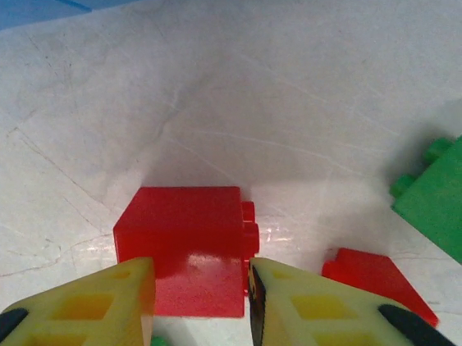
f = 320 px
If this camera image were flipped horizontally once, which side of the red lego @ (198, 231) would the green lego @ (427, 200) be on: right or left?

Left

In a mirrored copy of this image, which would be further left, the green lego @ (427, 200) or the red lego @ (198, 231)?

The green lego

